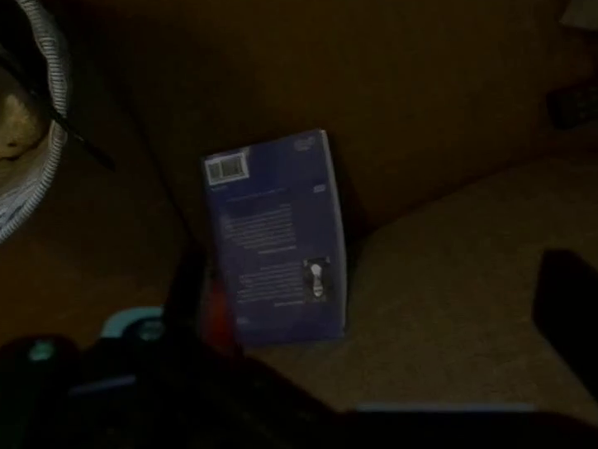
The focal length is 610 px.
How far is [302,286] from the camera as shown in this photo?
0.689 metres

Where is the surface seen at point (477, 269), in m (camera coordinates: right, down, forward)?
(0.180, 0.046, 0.631)

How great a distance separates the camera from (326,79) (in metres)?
0.689

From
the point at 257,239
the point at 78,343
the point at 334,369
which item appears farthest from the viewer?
the point at 78,343

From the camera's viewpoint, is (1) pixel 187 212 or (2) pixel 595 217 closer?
(2) pixel 595 217

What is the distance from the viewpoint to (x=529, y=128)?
0.721 metres

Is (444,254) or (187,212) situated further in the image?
(187,212)

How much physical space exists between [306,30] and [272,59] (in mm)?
49

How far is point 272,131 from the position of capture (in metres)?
0.710

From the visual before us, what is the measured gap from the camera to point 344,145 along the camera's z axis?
71.9cm

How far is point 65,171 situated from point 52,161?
0.966 feet

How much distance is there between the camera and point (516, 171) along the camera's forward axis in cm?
72.7

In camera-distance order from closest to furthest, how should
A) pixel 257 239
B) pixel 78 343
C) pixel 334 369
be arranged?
pixel 334 369 → pixel 257 239 → pixel 78 343

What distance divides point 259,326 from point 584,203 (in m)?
0.375

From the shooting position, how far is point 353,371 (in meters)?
0.615

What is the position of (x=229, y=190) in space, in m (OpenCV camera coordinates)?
(-0.084, -0.041, 0.717)

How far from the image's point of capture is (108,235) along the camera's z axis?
743mm

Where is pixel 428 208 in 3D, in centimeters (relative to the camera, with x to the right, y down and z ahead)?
(15.3, -1.9, 73.7)

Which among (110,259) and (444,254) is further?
(110,259)

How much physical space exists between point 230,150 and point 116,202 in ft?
0.512

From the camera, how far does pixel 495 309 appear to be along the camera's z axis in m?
0.588

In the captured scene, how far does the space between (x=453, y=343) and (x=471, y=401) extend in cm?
6.3

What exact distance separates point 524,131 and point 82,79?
51.5 centimetres
